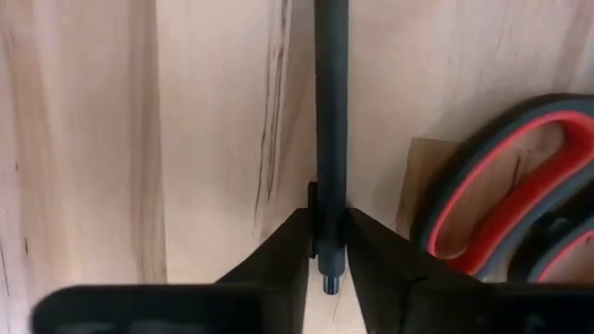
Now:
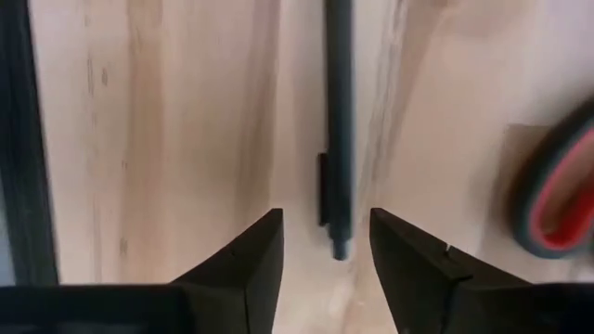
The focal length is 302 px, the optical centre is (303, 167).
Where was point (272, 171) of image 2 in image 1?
[163, 177]
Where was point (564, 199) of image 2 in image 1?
[475, 222]
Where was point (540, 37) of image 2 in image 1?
[446, 41]
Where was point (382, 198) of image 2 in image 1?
[278, 211]
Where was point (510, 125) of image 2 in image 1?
[416, 138]
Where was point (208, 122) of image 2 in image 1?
[95, 123]
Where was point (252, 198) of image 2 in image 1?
[146, 203]
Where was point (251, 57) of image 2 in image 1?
[132, 56]
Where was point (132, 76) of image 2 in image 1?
[12, 72]
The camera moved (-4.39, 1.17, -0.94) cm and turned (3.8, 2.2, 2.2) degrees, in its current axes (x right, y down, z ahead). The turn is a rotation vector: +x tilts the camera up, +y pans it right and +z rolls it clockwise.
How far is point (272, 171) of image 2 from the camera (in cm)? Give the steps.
Same point in image 1: (163, 177)
Lens distortion: small
Without the rotation = (163, 177) rotated by (-3.8, -2.2, -2.2) degrees = (149, 203)
Shift in x = 149 - 272 = -123 px
Pixels from centre = 149 - 303 = -154 px
Depth = (focal length * move right - pixels from centre * move ahead) / shift = (302 * (-4.39) - (-154) * (-0.94)) / (-123) = (-1325.78 - 144.76) / (-123) = -1470.54 / (-123) = 12.0 cm
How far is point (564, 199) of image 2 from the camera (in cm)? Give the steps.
Same point in image 1: (475, 222)
Lens distortion: small
Without the rotation = (475, 222) rotated by (-3.8, -2.2, -2.2) degrees = (464, 235)
Shift in x = 464 - 564 = -100 px
Pixels from centre = 464 - 303 = 161 px
Depth = (focal length * move right - pixels from centre * move ahead) / shift = (302 * (-4.39) - 161 * (-0.94)) / (-100) = (-1325.78 - (-151.34)) / (-100) = -1174.44 / (-100) = 11.7 cm
